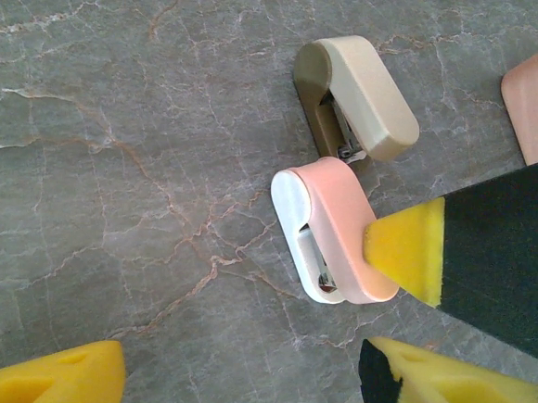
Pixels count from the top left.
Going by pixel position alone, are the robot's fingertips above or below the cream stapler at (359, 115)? The robot's fingertips appear below the cream stapler at (359, 115) in the picture.
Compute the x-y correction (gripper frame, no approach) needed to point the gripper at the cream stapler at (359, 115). Move the gripper 2.0 in right and 1.8 in up.
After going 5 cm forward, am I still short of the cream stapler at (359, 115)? yes
